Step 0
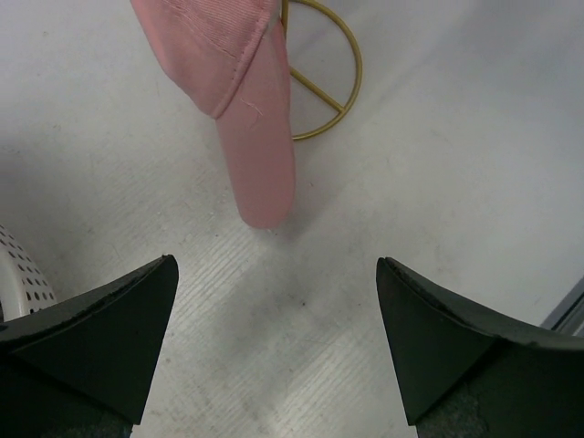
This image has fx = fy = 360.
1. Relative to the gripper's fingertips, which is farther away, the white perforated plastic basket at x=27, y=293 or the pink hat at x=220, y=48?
The white perforated plastic basket
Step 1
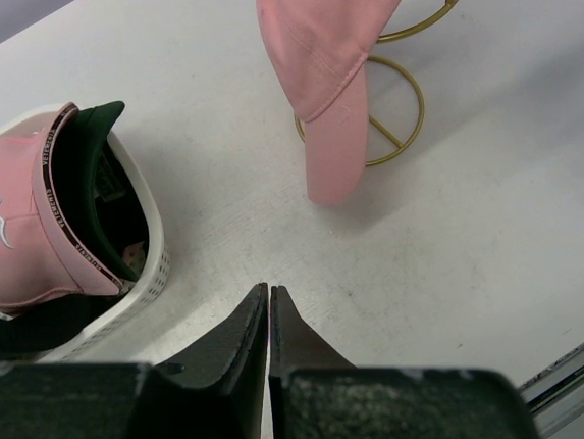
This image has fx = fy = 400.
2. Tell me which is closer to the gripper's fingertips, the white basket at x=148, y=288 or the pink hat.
The white basket
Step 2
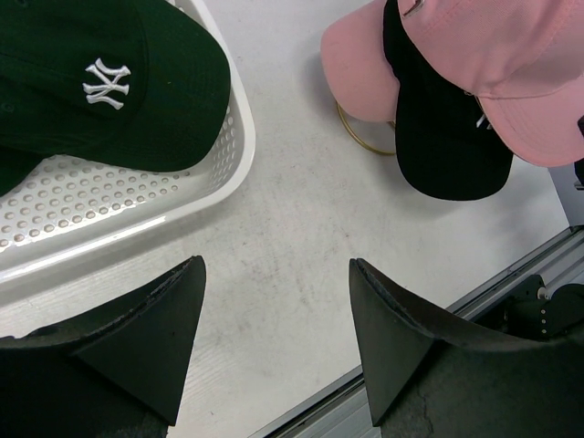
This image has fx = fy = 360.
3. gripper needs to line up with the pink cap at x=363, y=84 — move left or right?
Right
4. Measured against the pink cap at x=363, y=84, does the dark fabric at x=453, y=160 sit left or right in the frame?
Right
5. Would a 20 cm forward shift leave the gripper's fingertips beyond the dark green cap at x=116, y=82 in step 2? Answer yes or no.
Yes
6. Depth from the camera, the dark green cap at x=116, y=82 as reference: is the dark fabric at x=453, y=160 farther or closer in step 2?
Farther
